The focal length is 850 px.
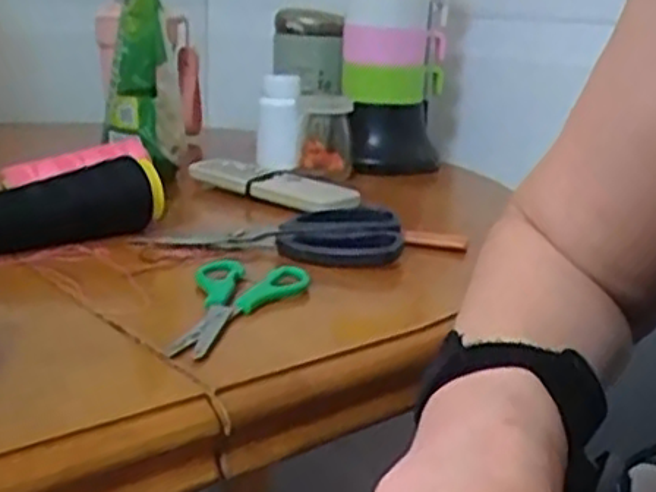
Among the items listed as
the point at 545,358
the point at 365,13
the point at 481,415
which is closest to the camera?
the point at 481,415

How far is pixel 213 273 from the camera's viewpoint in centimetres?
48.9

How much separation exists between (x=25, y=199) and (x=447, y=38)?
18.80 inches

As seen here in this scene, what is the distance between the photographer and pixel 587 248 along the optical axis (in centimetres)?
35.8

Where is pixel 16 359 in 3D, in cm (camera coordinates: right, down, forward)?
(-14.1, 5.2, 38.3)

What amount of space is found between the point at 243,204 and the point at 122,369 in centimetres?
31.1

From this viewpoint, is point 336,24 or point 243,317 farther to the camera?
point 336,24

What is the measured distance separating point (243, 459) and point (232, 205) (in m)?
0.338

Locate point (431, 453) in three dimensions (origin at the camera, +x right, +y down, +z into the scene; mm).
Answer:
(33, 67, 274)

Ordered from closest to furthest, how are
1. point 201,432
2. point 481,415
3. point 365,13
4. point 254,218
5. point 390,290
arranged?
point 481,415
point 201,432
point 390,290
point 254,218
point 365,13

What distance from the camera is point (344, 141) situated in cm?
77.3

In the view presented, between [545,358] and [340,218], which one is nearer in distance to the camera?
[545,358]

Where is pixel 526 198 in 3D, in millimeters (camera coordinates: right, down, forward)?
(93, -22, 396)

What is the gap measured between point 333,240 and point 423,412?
0.238m

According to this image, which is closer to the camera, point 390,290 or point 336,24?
point 390,290

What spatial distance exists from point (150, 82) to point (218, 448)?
0.396 meters

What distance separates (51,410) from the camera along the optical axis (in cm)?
33.8

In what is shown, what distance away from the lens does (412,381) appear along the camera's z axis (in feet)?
1.393

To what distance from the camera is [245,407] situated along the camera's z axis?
36.8 cm

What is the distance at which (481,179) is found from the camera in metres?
0.868

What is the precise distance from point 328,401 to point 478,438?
137 mm

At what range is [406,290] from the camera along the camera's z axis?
0.525 m

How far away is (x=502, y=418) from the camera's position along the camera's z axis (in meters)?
0.272
